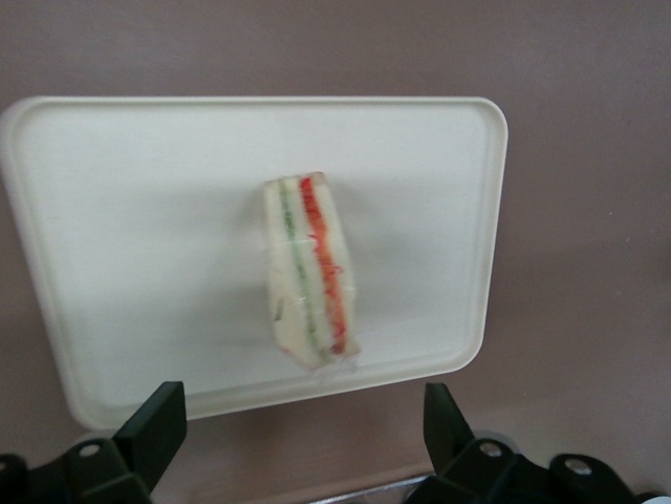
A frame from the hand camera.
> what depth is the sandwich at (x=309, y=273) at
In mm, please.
293
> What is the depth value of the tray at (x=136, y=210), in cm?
30.3
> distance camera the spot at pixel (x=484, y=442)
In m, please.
0.106
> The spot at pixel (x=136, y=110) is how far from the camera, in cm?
28.2
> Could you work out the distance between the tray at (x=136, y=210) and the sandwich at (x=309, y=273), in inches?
5.5
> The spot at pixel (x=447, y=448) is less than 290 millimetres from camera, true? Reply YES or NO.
YES
